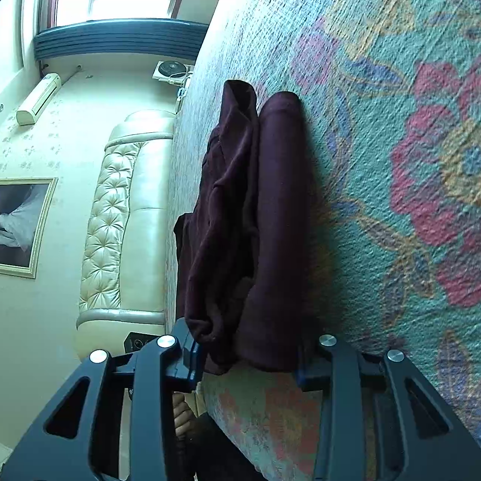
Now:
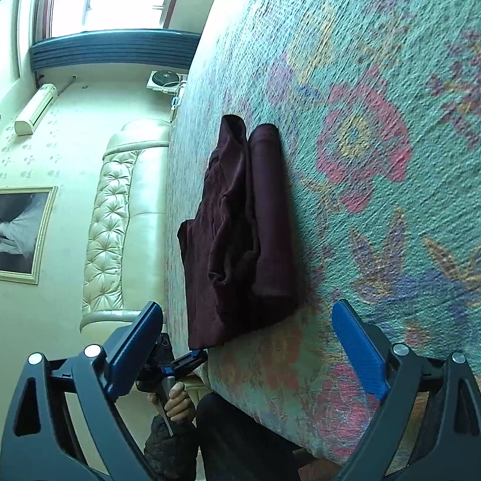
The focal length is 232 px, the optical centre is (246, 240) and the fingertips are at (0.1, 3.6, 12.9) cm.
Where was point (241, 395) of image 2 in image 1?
[242, 442]
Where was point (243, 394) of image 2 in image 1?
[245, 442]
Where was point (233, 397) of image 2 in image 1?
[233, 438]
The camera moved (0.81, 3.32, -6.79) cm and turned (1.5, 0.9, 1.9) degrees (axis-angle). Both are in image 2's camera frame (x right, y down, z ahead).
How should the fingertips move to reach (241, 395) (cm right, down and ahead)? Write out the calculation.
In image 1: (242, 442)
Lens distortion: too large to triangulate
Estimated depth: about 23.9 cm
Right of the camera: about -0.6 cm
Down from the camera: about 19.1 cm
From the fingertips = (right, down, depth) - fingertips = (-0.6, 19.1, 23.9) - (0.1, 3.6, 12.9) = (-0.7, 15.5, 11.0) cm
Would the fingertips close on that exact spot? no
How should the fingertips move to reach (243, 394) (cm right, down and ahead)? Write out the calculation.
In image 1: (245, 442)
Lens distortion: too large to triangulate
Estimated depth: about 23.3 cm
Right of the camera: about -0.3 cm
Down from the camera: about 18.3 cm
From the fingertips = (right, down, depth) - fingertips = (-0.3, 18.3, 23.3) - (0.1, 3.6, 12.9) = (-0.4, 14.7, 10.4) cm
Would the fingertips close on that exact spot? no
